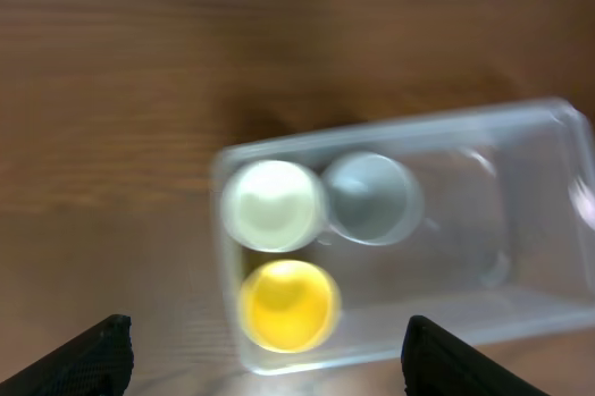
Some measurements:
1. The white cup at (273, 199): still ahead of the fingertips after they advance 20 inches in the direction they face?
no
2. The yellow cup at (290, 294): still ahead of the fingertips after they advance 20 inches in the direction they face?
no
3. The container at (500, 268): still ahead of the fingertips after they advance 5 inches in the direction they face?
yes
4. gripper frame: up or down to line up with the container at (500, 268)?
down
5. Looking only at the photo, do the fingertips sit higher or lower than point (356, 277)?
lower
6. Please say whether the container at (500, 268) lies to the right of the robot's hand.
yes
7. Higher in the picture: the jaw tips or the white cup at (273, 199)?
the white cup at (273, 199)
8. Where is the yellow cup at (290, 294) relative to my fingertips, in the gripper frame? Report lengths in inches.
right: 0.7 inches, then down: 5.3 inches, then forward: 7.3 inches
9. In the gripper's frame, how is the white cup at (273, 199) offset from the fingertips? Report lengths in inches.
right: 0.2 inches, then down: 2.5 inches, then forward: 8.8 inches
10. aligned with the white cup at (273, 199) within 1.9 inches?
no
